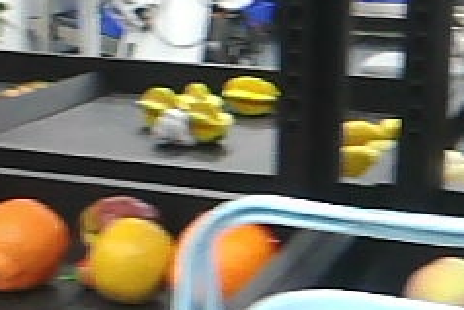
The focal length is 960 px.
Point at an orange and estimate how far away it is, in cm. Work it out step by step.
Pixel: (18, 240)
Edge pixels: (16, 197), (16, 289)
Size in the image = 289 - 197 = 92 px
Physical size ~ 9.0 cm
Depth = focal length * physical size / size in the image = 960 * 9.0 / 92 = 93.9 cm
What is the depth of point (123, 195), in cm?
107.6
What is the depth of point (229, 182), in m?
1.142
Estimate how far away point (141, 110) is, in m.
1.800
